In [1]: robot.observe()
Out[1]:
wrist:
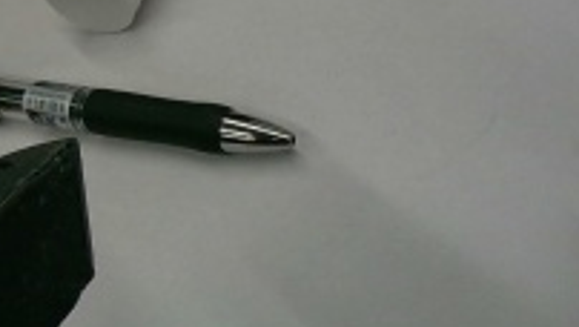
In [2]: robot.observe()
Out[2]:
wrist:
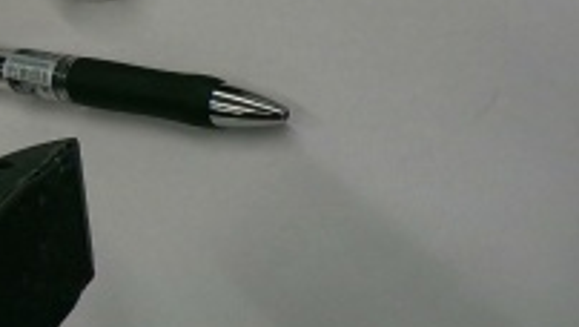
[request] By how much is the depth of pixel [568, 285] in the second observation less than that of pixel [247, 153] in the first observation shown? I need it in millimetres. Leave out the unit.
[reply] 40
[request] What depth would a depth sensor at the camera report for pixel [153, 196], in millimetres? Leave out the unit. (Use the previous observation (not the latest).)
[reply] 151
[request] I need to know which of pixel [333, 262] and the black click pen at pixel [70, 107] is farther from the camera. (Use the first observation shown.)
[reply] black click pen at pixel [70, 107]
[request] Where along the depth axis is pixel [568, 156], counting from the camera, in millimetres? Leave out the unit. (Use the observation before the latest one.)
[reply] 127
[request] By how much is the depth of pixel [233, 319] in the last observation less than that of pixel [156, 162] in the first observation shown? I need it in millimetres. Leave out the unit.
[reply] 33
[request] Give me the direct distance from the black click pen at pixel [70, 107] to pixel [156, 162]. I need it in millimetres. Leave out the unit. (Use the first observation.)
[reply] 26
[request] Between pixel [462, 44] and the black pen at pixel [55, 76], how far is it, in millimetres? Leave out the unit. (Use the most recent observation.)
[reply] 96
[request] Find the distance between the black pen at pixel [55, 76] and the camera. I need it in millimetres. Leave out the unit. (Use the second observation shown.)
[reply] 151
